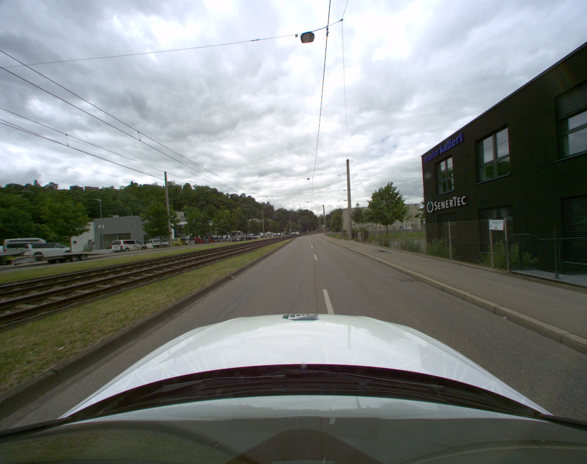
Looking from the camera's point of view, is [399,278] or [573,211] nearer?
[399,278]

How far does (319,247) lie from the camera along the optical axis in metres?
20.6

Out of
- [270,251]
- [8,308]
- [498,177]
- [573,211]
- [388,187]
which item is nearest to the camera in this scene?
[8,308]

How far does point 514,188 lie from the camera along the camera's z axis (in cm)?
1022

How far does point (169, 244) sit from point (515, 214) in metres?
42.0

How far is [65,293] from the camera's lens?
259 inches

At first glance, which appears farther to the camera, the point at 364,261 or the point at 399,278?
the point at 364,261

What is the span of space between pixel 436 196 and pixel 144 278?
18747 millimetres

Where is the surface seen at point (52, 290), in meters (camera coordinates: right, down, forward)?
(-7.84, 1.90, 7.02)

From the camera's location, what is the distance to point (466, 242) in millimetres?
8019

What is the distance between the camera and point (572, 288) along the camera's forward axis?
476 centimetres

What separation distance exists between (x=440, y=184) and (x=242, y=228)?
194ft

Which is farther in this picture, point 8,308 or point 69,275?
point 69,275

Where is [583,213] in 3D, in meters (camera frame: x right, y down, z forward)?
(12.00, -0.73, 9.21)

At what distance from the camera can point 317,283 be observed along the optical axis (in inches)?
256

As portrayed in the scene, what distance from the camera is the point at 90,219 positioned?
2515 cm

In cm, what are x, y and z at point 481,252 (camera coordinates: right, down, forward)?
(616, 73, 735)

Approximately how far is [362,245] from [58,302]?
18443 millimetres

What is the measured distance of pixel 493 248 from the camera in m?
8.34

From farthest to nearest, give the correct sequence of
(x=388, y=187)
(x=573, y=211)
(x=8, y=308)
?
(x=388, y=187) → (x=573, y=211) → (x=8, y=308)

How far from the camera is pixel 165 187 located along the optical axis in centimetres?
3750

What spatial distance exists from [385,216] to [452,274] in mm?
19373

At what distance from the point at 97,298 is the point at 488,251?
1244cm
